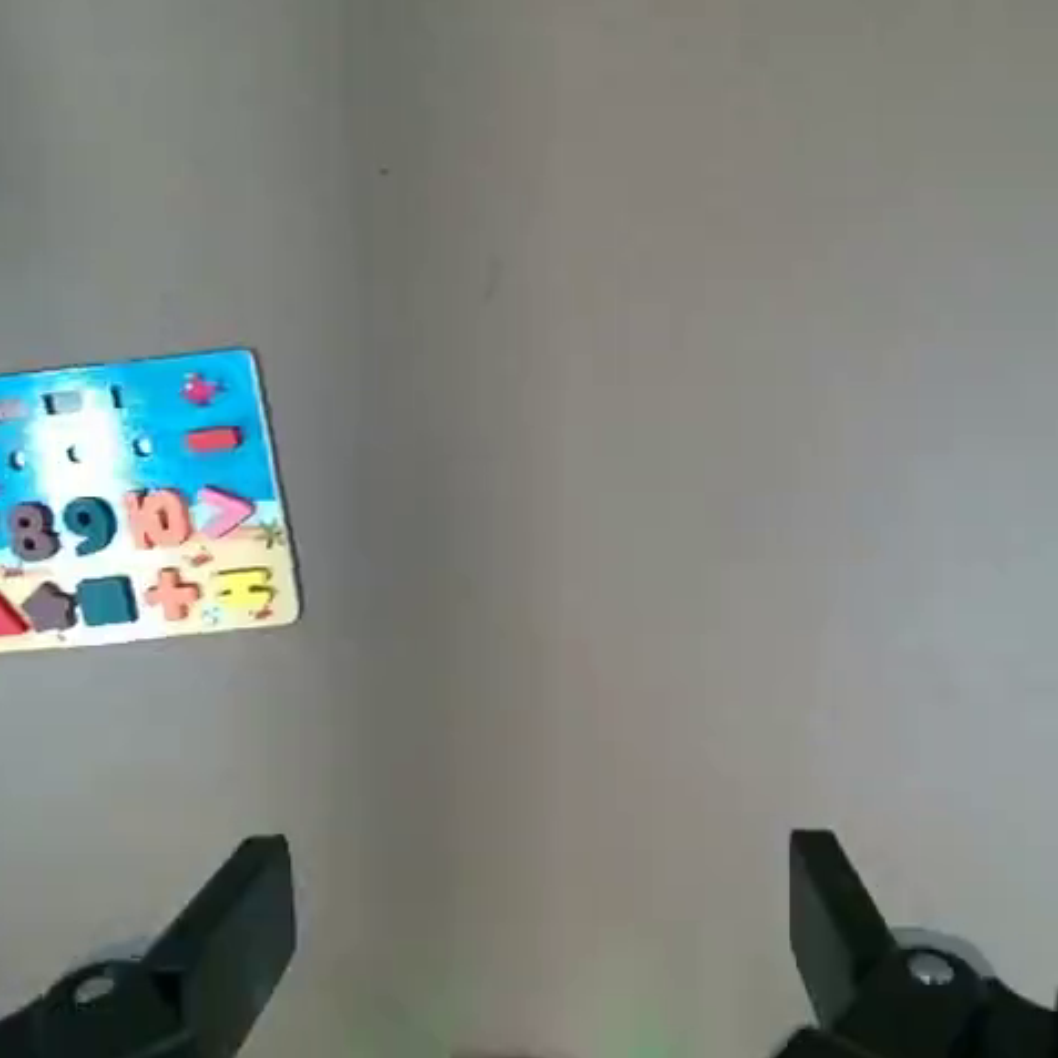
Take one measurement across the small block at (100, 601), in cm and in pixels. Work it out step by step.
Physical size ≈ 3.8 cm
Opposite edges: (80, 604), (135, 597)
Size in pixels = √((135 − 80)² + (604 − 597)²) = 55 px
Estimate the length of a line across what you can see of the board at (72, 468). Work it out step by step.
Physical size ≈ 17.9 cm
Opposite edges: (62, 370), (92, 643)
Size in pixels = √((92 − 62)² + (643 − 370)²) = 275 px
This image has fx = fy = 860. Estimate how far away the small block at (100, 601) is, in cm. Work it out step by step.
Depth = focal length × physical size / size in pixels = 860 × 3.8 / 55 = 59.4 cm
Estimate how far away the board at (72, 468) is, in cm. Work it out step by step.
Depth = focal length × physical size / size in pixels = 860 × 17.9 / 275 = 56.0 cm
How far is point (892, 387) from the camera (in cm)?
53.1
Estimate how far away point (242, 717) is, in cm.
58.1
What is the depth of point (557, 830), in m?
0.59
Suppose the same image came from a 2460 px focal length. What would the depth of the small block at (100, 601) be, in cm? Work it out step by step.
Depth = focal length × physical size / size in pixels = 2460 × 3.8 / 55 = 170.0 cm
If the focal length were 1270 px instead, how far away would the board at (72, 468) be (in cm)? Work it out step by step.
Depth = focal length × physical size / size in pixels = 1270 × 17.9 / 275 = 82.7 cm
